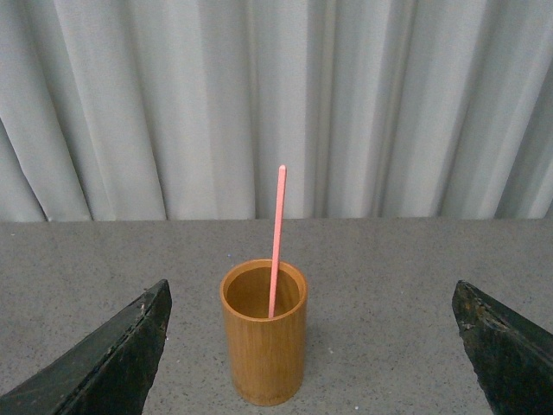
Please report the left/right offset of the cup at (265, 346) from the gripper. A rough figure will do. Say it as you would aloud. left two centimetres
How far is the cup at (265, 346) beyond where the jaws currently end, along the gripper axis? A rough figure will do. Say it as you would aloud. twelve centimetres
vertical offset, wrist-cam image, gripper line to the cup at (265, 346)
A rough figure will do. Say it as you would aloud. down eighteen centimetres
